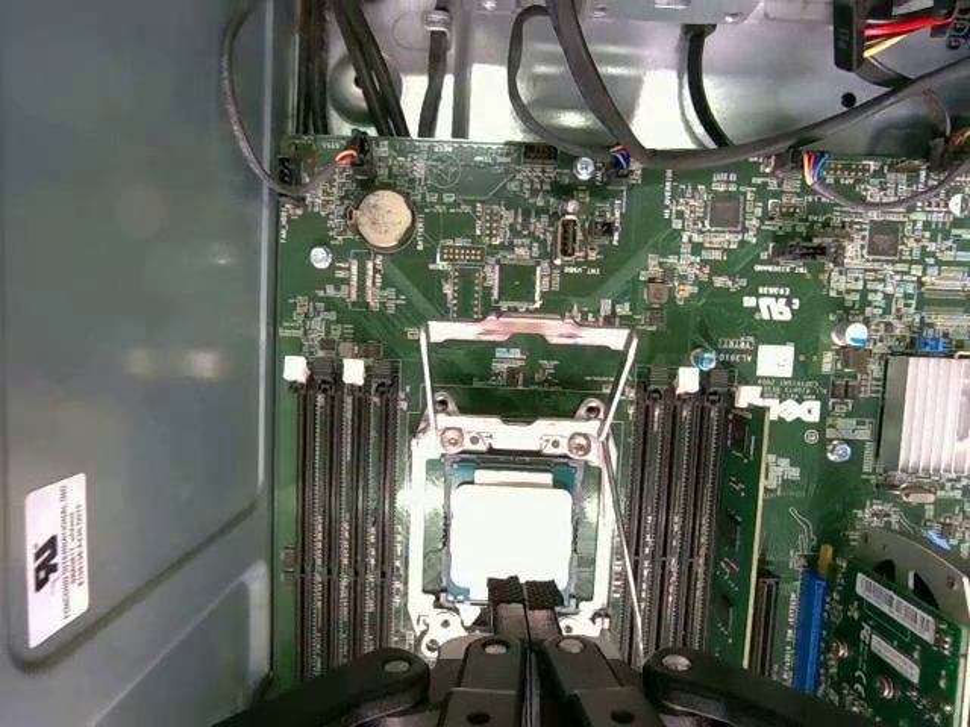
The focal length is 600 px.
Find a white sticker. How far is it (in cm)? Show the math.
Position in the image: (55, 508)
Opposite edges: (54, 484), (58, 631)
Size in the image = √((58 - 54)² + (631 - 484)²) = 147 px
Actual size ≈ 3.0 cm
Depth = focal length · actual size / size in the image = 600 · 3.0 / 147 = 12.2 cm
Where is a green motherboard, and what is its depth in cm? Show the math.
Position in the image: (766, 299)
Opposite edges: (278, 413), (882, 413)
Size in the image = 882 - 278 = 604 px
Actual size ≈ 22.5 cm
Depth = focal length · actual size / size in the image = 600 · 22.5 / 604 = 22.4 cm
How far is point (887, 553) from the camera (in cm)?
18.8
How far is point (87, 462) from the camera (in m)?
0.125
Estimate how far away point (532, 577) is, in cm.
21.8
